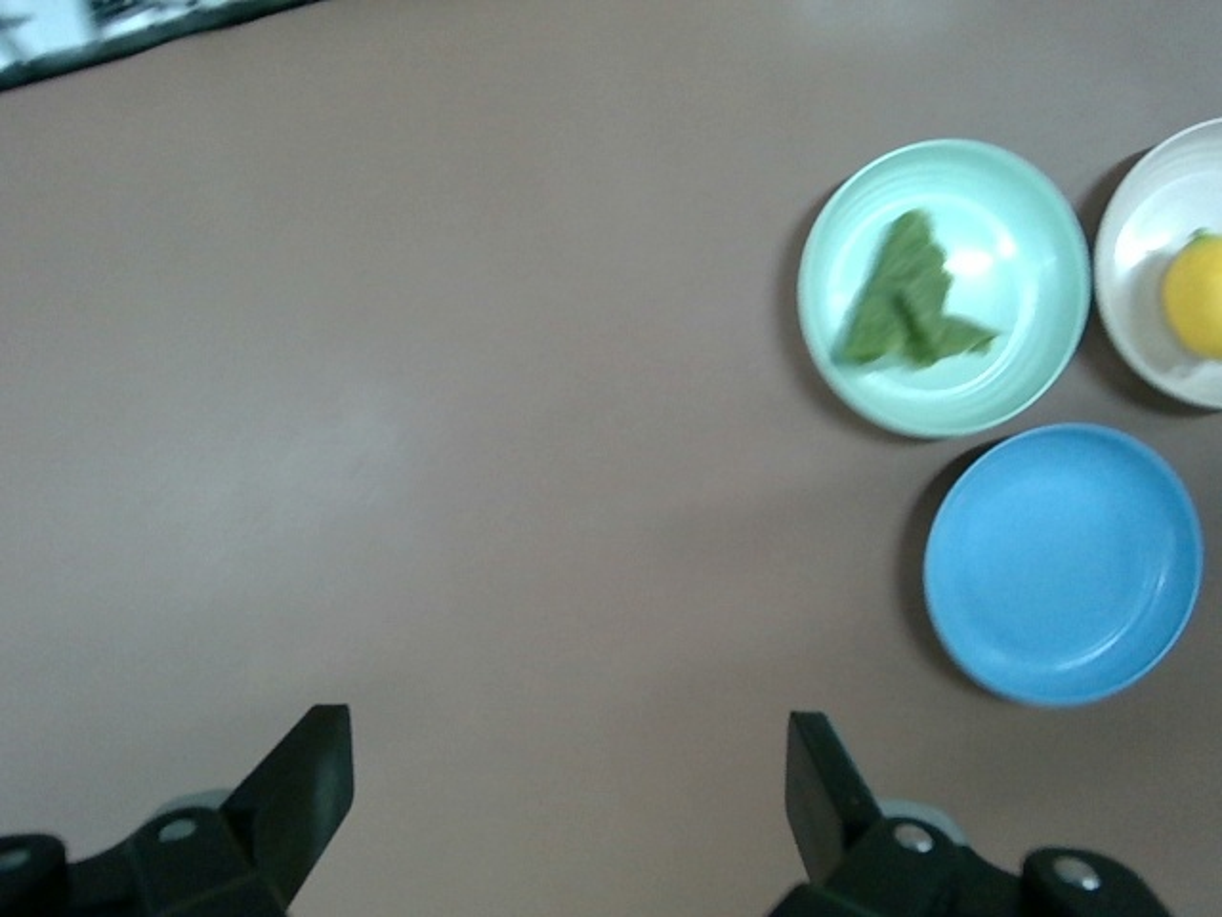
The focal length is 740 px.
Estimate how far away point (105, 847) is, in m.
0.529
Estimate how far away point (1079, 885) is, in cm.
9.3
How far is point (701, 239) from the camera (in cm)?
51.9
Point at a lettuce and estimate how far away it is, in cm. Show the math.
Position in the image: (911, 302)
Endpoints: (838, 343), (952, 277)
Apparent size = √((952 - 838)² + (343 - 277)²) = 132 px
Actual size ≈ 9.0 cm
Depth = focal length · actual size / apparent size = 740 · 9.0 / 132 = 50.5 cm
